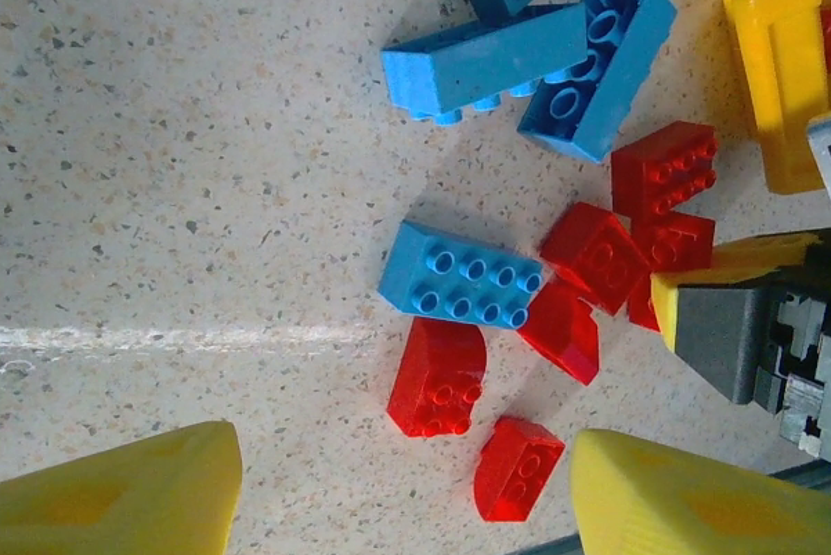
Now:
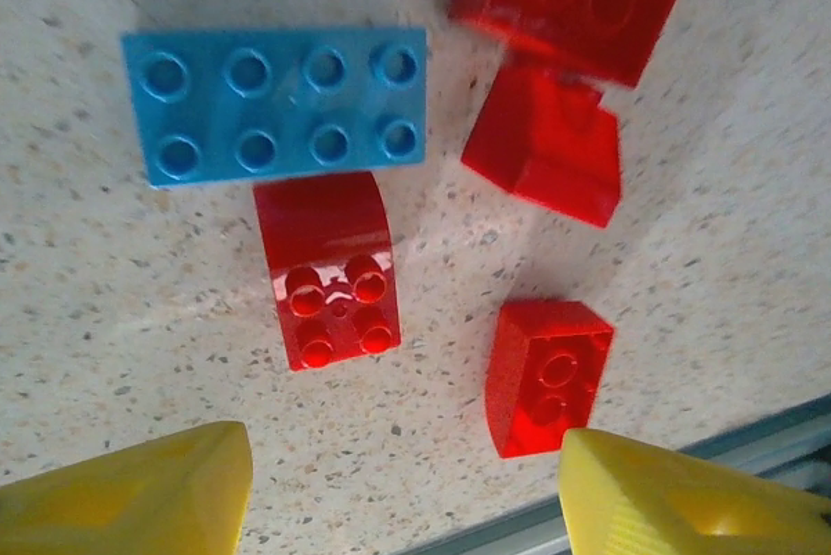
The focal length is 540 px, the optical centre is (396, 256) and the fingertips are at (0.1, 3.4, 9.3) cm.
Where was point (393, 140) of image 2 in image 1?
[516, 317]
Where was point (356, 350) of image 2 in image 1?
[449, 431]
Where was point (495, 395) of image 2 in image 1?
[486, 476]
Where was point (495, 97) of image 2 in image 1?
[546, 300]
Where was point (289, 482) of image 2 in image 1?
[337, 521]
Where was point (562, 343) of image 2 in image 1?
[536, 449]
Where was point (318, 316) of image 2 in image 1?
[440, 404]
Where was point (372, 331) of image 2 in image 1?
[462, 420]
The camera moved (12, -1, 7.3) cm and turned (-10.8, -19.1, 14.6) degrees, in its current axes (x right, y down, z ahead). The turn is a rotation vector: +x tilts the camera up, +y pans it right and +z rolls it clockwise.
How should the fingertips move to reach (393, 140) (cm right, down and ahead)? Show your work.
In image 1: (516, 317)
Lens distortion: small
With the camera's turn undone = (516, 317) rotated by (10.8, 19.1, -14.6) degrees = (728, 154)
Disparity in x = 728 − 393 = 335 px
Pixels from centre = 728 − 396 = 332 px
Depth = (focal length × move right − pixels from centre × move ahead) ÷ disparity = (540 × 12 − 332 × 7.3) ÷ 335 = (6480 − 2423.6) ÷ 335 = 4056.4 ÷ 335 = 12.1 cm
Right of the camera = (x − centre x) × depth ÷ focal length = (393 − 396) × 12.1 ÷ 540 = -0.1 cm
Down from the camera = (y − centre y) × depth ÷ focal length = (140 − 256) × 12.1 ÷ 540 = -2.6 cm
Offset = (right, down, depth) − fingertips = (-0.1, -2.6, 12.1) − (0.1, 3.4, 9.3) = (-0.2, -6.0, 2.8) cm
Is that point where the fingertips would close? no
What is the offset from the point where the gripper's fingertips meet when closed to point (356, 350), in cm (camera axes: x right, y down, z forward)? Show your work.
In image 1: (449, 431)
Lens distortion: small
With the camera's turn undone = (449, 431) rotated by (10.8, 19.1, -14.6) degrees = (670, 292)
Disparity in x = 670 − 356 = 314 px
Pixels from centre = 670 − 396 = 274 px
Depth = (focal length × move right − pixels from centre × move ahead) ÷ disparity = (540 × 12 − 274 × 7.3) ÷ 314 = (6480 − 2000.2) ÷ 314 = 4479.8 ÷ 314 = 14.3 cm
Right of the camera = (x − centre x) × depth ÷ focal length = (356 − 396) × 14.3 ÷ 540 = -1.1 cm
Down from the camera = (y − centre y) × depth ÷ focal length = (350 − 256) × 14.3 ÷ 540 = 2.5 cm
Offset = (right, down, depth) − fingertips = (-1.1, 2.5, 14.3) − (0.1, 3.4, 9.3) = (-1.2, -0.9, 5.0) cm
Is that point where the fingertips would close? no
